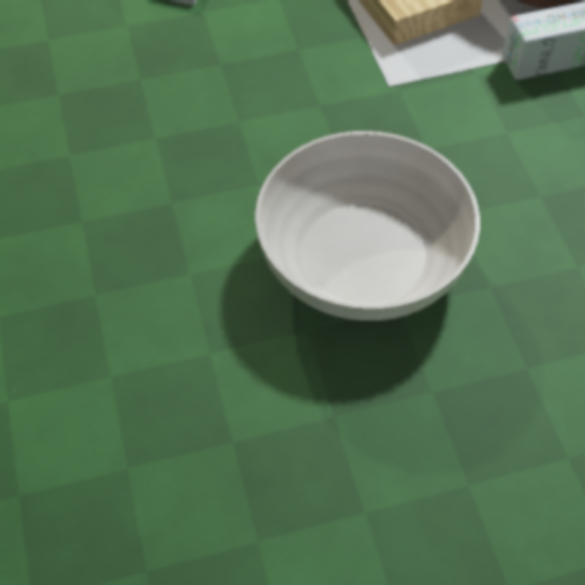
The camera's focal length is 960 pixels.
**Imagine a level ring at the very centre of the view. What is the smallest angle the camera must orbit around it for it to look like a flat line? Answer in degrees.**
56

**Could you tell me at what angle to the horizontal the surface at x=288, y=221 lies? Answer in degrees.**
39

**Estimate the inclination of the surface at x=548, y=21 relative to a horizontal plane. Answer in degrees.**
0

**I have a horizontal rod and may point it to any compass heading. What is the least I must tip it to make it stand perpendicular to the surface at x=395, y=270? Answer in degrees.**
90

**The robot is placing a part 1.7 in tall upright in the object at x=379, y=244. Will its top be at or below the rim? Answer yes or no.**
No

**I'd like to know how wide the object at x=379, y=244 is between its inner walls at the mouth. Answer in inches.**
3.9

